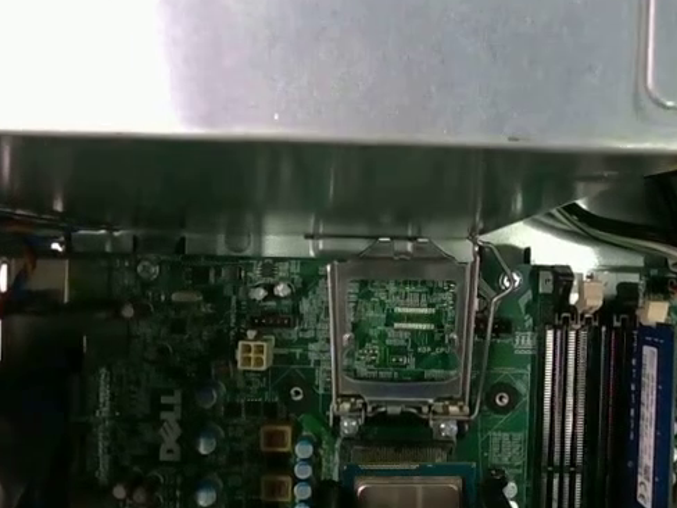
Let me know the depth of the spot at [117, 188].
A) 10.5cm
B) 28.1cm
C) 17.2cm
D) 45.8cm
A) 10.5cm
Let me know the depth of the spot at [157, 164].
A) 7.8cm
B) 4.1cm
A) 7.8cm
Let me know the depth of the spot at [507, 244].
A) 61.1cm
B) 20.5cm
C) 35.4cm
B) 20.5cm
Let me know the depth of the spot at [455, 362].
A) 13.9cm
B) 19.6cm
B) 19.6cm
